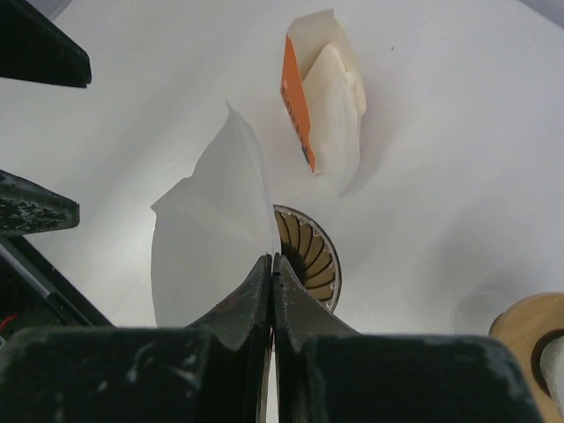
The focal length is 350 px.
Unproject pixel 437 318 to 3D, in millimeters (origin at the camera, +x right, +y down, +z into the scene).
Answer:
(197, 132, 435)

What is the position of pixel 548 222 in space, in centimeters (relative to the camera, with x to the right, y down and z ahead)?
(34.2, 1.0, 43.8)

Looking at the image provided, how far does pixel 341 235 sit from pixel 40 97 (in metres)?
0.489

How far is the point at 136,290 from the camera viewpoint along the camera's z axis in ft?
1.531

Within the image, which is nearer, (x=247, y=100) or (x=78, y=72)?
(x=78, y=72)

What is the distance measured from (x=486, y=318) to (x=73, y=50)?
491 mm

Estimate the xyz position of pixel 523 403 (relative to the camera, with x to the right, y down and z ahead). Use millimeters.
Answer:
(22, 17, 30)

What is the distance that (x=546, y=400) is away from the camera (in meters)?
0.282

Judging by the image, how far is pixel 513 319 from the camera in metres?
0.294

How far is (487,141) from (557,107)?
103 millimetres

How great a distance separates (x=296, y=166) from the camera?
47.0cm

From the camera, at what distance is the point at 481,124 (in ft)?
1.505

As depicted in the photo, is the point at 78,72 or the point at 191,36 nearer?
the point at 78,72

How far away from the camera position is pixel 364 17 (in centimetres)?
48.8

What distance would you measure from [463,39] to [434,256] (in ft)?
1.000

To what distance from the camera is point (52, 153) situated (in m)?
0.500

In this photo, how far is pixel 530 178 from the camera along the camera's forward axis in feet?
1.463

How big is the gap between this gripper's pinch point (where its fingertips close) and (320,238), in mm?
129

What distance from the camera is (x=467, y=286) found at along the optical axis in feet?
1.432

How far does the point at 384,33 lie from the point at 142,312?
512 millimetres

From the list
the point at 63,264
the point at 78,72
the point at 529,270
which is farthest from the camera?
the point at 63,264

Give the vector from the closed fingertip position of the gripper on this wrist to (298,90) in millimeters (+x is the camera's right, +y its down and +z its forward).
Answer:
(22, -156, 228)

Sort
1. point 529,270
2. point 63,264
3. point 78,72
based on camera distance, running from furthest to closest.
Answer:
1. point 63,264
2. point 529,270
3. point 78,72

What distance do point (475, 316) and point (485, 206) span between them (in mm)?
142

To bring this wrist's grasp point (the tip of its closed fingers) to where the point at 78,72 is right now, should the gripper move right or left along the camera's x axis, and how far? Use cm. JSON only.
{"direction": "left", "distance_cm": 7.1}

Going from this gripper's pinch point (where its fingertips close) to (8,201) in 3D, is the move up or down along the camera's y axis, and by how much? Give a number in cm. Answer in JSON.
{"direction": "up", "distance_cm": 2.3}

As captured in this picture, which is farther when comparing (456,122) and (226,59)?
(226,59)
